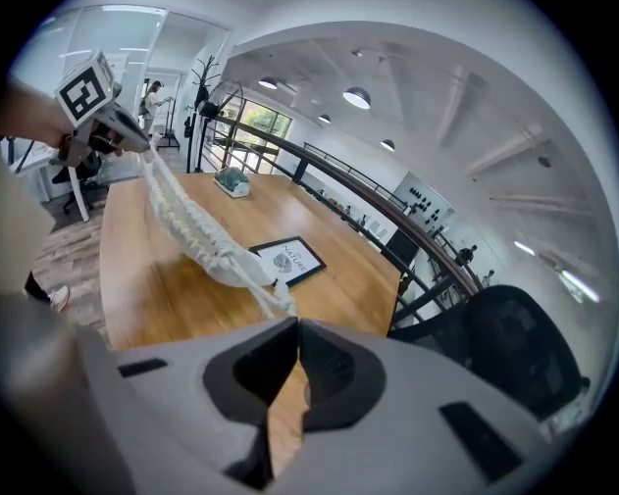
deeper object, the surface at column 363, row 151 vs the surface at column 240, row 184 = The surface at column 363, row 151.
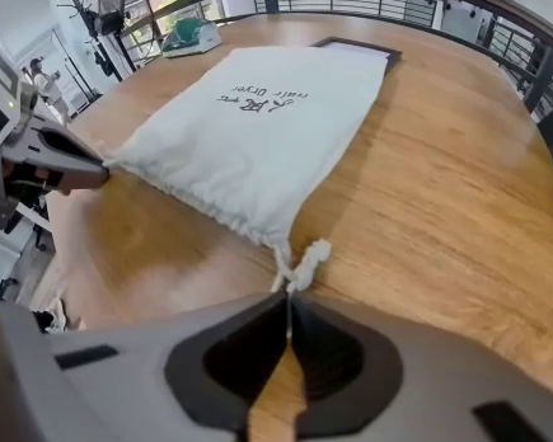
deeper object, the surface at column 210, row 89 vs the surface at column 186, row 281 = The surface at column 210, row 89.
